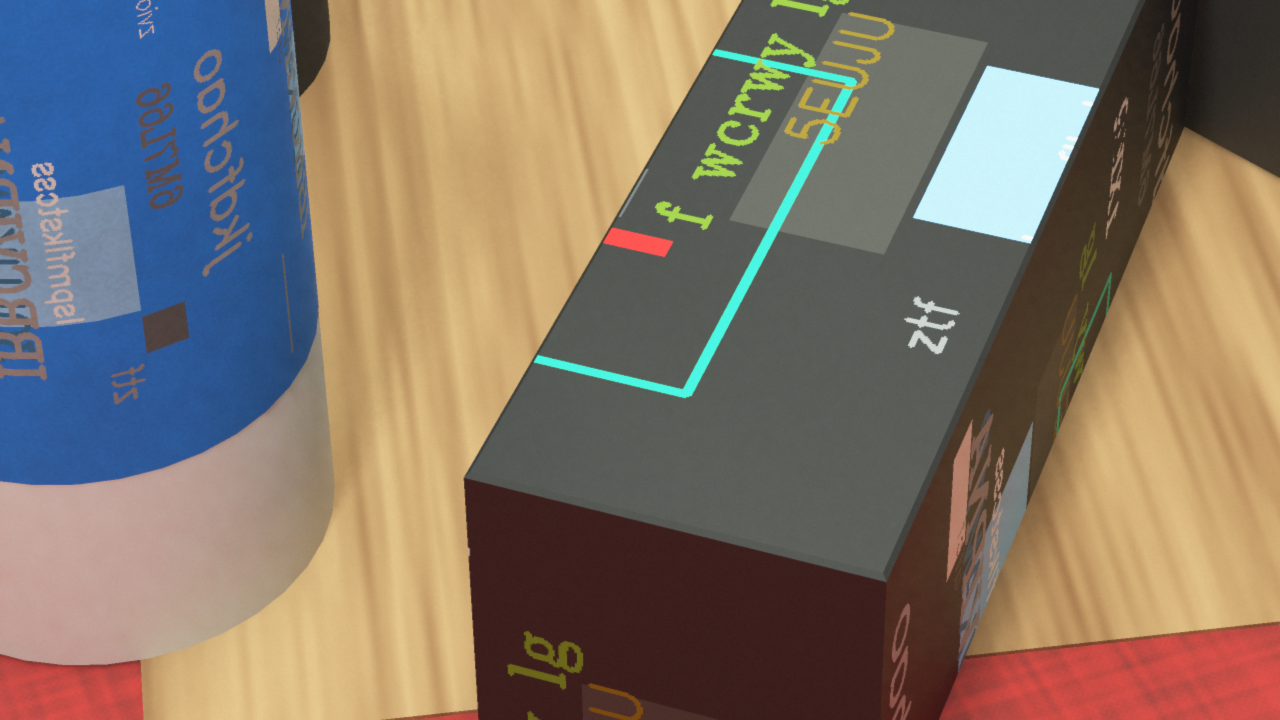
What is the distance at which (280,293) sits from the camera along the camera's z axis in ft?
1.871

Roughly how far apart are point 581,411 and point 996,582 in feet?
0.318

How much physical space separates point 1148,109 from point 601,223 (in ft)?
0.335

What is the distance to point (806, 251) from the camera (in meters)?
0.568

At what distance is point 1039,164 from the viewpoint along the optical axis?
0.583 meters

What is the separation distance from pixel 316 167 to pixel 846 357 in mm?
170

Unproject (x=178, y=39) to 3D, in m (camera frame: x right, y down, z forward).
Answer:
(-0.065, -0.045, 0.523)

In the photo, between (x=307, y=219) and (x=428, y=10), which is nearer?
(x=307, y=219)

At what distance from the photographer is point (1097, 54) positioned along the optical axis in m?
0.604

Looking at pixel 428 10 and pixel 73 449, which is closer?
pixel 73 449

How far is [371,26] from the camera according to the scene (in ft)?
2.367

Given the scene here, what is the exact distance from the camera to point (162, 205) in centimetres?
53.8

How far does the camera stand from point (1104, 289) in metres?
0.644

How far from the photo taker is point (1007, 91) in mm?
597

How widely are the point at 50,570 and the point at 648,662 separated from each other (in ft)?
0.332

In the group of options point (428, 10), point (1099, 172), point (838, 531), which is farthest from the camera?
point (428, 10)

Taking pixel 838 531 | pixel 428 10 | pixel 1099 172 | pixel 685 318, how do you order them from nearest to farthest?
pixel 838 531 → pixel 685 318 → pixel 1099 172 → pixel 428 10

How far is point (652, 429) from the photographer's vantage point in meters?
0.538

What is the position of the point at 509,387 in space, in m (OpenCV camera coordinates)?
(-0.023, 0.005, 0.642)

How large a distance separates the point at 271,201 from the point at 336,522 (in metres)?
0.078

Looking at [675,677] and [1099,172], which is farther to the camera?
[1099,172]

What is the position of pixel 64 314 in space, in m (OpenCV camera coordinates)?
(-0.085, -0.007, 0.544)
